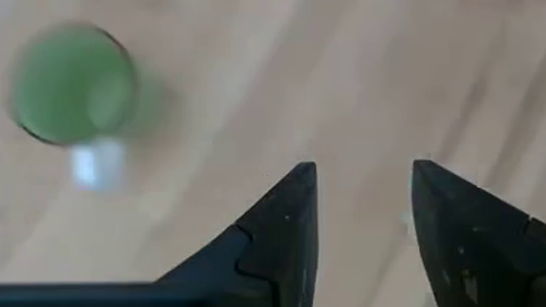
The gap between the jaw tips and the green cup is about 12.6 in.
